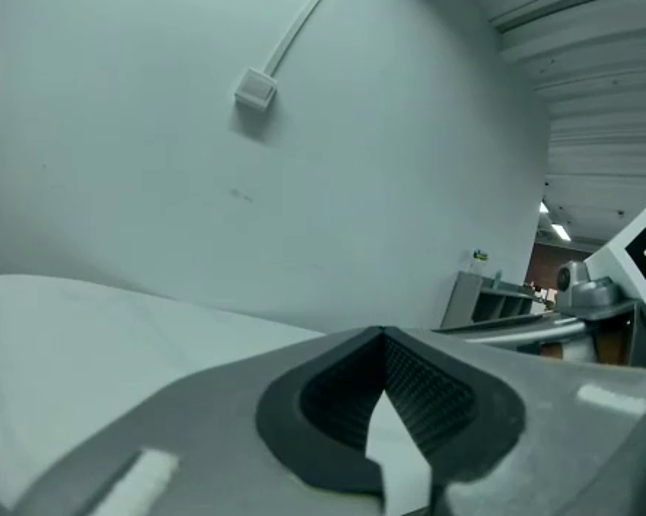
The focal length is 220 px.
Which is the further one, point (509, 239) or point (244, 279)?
point (509, 239)

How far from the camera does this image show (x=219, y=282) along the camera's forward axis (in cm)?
58.9

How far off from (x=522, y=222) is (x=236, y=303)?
1624 mm

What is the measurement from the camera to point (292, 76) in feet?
1.592

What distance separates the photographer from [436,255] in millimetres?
826

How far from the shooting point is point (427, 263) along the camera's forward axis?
81.7cm

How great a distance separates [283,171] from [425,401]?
1.906 feet

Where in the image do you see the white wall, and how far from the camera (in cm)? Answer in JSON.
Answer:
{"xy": [203, 136], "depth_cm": 47.7}

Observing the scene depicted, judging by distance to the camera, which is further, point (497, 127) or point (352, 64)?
point (497, 127)

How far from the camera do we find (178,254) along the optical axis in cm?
53.8

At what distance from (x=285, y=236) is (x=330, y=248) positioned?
138 millimetres

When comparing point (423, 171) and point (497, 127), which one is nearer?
point (423, 171)

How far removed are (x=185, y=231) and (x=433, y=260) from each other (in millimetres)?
844

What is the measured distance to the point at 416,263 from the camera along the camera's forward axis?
31.28 inches

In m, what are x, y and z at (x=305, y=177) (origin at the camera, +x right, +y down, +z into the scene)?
(-0.053, -0.218, 0.582)

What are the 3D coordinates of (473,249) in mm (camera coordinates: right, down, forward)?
(717, -17, 908)

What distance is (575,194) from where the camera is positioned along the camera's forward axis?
1.772 meters

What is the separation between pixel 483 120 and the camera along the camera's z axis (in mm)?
731
